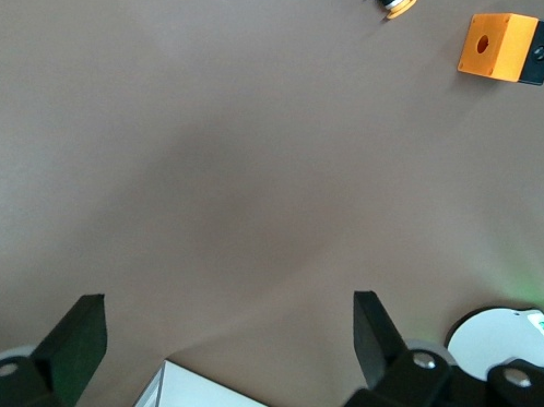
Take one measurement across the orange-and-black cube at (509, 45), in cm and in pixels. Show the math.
True size ≈ 7.2 cm
Edge pixels: (502, 80), (517, 14)
Apparent size = √((517 - 502)² + (80 - 14)²) = 68 px
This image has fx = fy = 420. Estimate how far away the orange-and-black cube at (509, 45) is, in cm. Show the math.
Depth = focal length · true size / apparent size = 420 · 7.2 / 68 = 44.5 cm
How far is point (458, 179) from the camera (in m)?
0.591
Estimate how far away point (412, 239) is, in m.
0.614
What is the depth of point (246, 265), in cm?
60.4
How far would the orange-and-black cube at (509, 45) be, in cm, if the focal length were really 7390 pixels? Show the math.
Depth = focal length · true size / apparent size = 7390 · 7.2 / 68 = 782.5 cm
